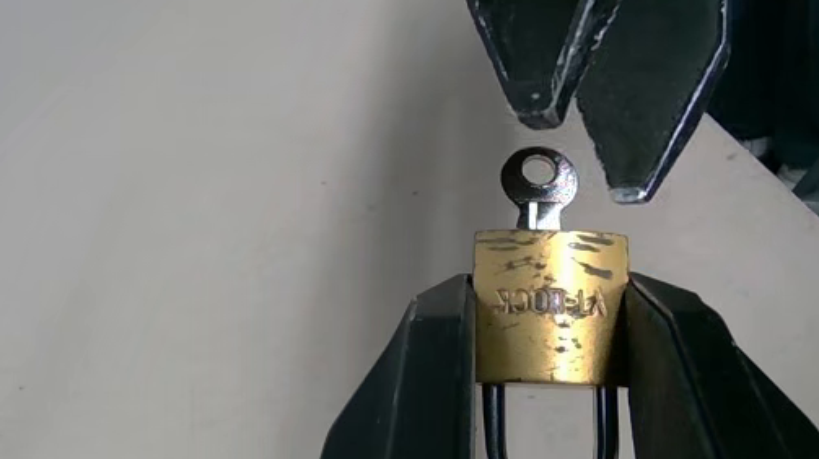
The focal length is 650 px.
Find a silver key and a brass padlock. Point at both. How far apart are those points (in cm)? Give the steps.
Silver key: at (541, 183), depth ~ 9.8 cm
Brass padlock: at (551, 308), depth ~ 8.7 cm
Gap across the image ~ 1.8 cm
Depth gap = 9.8 - 8.7 = 1.1 cm
Total distance = sqrt(gap across the image**2 + depth gap**2) = sqrt(1.8**2 + 1.1**2) = 2.1 cm
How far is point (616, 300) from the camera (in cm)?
8.9
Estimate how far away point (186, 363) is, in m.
0.212
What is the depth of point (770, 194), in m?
0.258
